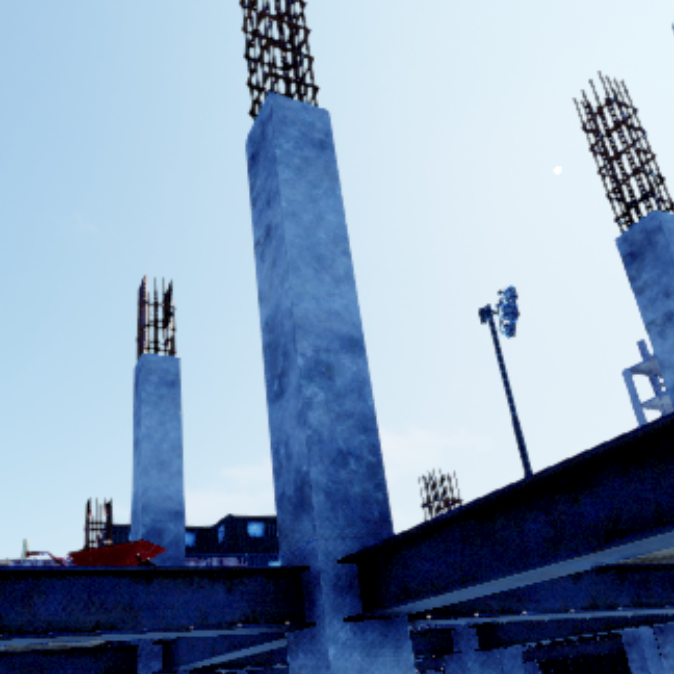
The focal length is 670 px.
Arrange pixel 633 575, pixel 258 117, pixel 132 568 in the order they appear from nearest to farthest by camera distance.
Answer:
1. pixel 132 568
2. pixel 633 575
3. pixel 258 117

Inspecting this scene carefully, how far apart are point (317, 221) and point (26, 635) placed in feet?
12.3

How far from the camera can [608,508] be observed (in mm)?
2700

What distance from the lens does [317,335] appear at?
5045 mm

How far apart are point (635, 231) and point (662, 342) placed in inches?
57.8

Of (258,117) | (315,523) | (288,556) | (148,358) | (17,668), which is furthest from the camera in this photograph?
(148,358)

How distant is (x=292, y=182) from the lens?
226 inches

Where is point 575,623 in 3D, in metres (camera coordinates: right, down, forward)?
(3.10, 3.80, 8.72)

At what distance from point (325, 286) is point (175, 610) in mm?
2687

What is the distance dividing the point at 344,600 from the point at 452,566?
0.97 meters

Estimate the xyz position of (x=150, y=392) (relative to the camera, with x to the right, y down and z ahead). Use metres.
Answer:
(-2.79, 0.84, 9.61)

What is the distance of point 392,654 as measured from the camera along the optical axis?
4.06 metres

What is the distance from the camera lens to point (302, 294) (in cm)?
518

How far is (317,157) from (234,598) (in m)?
3.81

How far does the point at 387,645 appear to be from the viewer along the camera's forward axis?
4079 mm

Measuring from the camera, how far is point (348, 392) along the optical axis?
4928mm

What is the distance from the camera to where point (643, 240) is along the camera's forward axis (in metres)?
8.54

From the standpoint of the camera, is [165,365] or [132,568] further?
[165,365]

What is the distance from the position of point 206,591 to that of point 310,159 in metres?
3.76

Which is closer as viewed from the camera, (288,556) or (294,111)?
(288,556)

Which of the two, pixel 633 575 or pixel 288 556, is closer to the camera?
pixel 288 556

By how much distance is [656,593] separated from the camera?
581cm

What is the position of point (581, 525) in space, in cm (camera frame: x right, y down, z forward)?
(100, 80, 280)
